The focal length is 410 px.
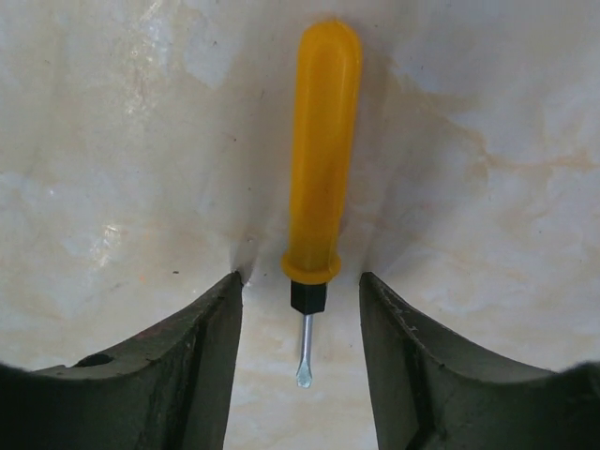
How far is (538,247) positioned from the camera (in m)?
0.142

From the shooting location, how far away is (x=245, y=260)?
0.146 metres

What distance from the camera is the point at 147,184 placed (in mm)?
129

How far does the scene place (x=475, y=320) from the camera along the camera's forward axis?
16.3cm

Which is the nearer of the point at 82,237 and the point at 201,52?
the point at 201,52

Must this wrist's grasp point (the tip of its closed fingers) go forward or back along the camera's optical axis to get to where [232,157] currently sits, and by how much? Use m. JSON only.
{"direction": "back", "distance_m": 0.025}

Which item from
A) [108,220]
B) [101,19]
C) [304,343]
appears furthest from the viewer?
[304,343]

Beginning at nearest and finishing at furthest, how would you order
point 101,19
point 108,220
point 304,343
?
1. point 101,19
2. point 108,220
3. point 304,343

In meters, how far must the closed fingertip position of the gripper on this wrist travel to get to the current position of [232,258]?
0.027

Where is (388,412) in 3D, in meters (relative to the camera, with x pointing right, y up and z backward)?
(0.021, -0.045, -0.096)

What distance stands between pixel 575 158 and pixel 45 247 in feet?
0.586

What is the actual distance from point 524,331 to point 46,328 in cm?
19.8

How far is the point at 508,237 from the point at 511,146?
0.035 meters

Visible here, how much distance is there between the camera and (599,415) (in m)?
0.032

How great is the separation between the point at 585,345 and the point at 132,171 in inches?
7.67

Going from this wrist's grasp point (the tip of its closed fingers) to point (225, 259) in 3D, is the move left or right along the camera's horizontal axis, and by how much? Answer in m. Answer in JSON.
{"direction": "left", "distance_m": 0.027}

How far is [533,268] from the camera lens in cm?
14.7

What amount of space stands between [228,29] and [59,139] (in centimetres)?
6.1

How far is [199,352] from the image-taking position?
0.086 m

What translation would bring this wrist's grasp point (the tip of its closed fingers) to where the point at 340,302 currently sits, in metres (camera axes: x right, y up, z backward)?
(0.016, -0.009, -0.009)

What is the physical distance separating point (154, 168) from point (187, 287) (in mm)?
50

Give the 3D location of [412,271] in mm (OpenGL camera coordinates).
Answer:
(41, -17, -149)

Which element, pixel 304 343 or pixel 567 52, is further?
pixel 304 343

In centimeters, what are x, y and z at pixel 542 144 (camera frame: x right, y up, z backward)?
(7.3, 2.4, -12.0)

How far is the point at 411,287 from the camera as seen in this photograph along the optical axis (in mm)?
153

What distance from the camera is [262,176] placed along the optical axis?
12.8 centimetres

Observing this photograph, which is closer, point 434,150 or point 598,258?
point 434,150
